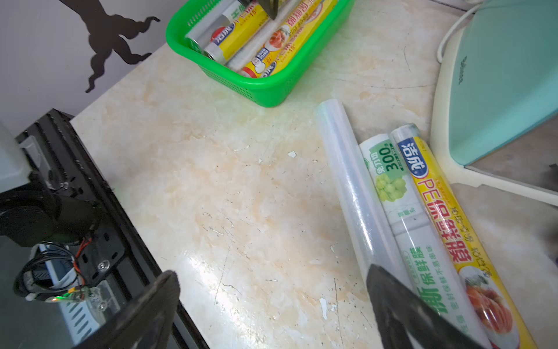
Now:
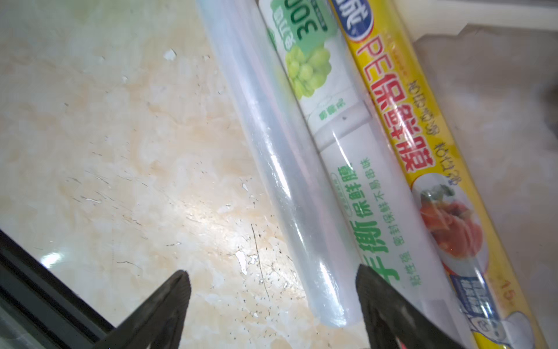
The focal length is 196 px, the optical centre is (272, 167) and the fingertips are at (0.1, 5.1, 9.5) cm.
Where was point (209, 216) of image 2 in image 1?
[302, 265]
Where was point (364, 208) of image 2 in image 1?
[428, 278]
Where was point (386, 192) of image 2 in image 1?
[444, 270]
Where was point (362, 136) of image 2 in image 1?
[425, 232]
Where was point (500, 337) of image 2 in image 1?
out of view
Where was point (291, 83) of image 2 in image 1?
[378, 191]
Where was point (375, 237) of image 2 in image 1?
[437, 301]
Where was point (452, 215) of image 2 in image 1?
[489, 298]
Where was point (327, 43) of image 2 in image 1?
[403, 176]
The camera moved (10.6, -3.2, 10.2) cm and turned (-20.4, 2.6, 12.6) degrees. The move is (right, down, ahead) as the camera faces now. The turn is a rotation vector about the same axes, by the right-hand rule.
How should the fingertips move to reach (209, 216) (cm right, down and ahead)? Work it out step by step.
Same point in image 1: (302, 265)
Lens distortion: small
With the camera's turn undone = (302, 265) rotated by (20.4, -2.6, -12.6) degrees = (302, 181)
Parallax in x = 302 - 209 = 93 px
Pixels from centre = 302 - 272 = 30 px
Depth = (focal length × move right - pixels from centre × move ahead) / parallax = (196 × 10.6 - 30 × 10.2) / 93 = (2077.6 - 306) / 93 = 1771.6 / 93 = 19.0 cm
Right of the camera ≈ -6.1 cm
Down from the camera ≈ 4.5 cm
Offset = (right, down, depth) - fingertips = (-6.1, 4.5, 19.0) - (0.1, 5.1, 9.5) = (-6.2, -0.6, 9.5) cm
Between the fingers? no
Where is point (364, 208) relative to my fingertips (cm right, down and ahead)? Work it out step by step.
Same point in image 1: (428, 278)
Lens distortion: small
With the camera's turn undone = (428, 278) rotated by (20.4, -2.6, -12.6) degrees = (411, 167)
Parallax in x = 411 - 364 = 47 px
Pixels from centre = 411 - 272 = 139 px
Depth = (focal length × move right - pixels from centre × move ahead) / parallax = (196 × 10.6 - 139 × 10.2) / 47 = (2077.6 - 1417.8) / 47 = 659.8 / 47 = 14.0 cm
Right of the camera ≈ 6.6 cm
Down from the camera ≈ 2.7 cm
Offset = (right, down, depth) - fingertips = (6.6, 2.7, 14.0) - (0.1, 5.1, 9.5) = (6.5, -2.4, 4.5) cm
Between the fingers? no
